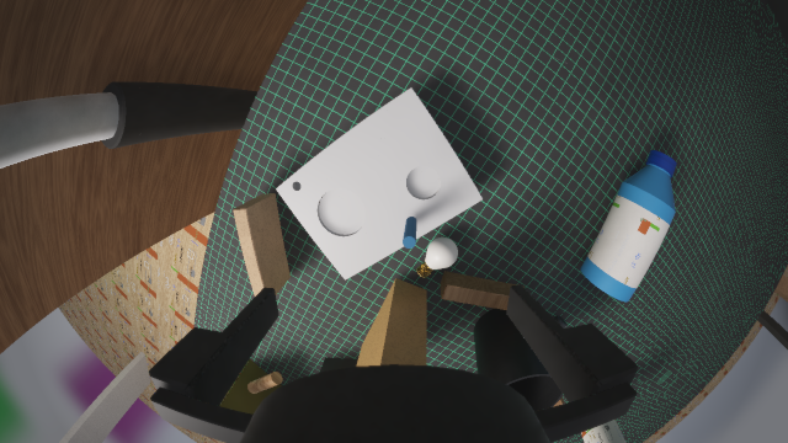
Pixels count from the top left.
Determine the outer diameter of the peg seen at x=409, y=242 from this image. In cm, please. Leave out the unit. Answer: 0.8
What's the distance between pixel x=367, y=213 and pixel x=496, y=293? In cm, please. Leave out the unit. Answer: 13.4
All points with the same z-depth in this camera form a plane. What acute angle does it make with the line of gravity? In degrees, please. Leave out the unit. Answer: 70
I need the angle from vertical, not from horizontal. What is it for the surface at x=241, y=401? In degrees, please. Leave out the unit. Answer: 0
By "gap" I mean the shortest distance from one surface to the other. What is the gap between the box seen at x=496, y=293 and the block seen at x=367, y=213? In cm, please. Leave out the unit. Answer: 5.2
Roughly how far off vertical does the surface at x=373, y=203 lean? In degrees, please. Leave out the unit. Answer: 90
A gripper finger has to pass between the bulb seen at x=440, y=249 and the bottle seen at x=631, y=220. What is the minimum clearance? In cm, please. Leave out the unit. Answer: 12.3
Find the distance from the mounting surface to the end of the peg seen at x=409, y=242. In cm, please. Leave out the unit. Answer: 3.9
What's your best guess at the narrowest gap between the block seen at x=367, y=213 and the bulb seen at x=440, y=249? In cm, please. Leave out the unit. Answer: 1.6
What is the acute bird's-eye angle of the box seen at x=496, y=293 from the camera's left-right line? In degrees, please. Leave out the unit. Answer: 11
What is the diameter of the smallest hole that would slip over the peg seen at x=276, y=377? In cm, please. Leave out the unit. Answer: 1.7
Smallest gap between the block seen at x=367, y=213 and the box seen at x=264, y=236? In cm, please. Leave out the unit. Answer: 2.3
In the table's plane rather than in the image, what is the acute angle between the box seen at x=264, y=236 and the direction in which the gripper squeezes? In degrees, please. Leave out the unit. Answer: 88
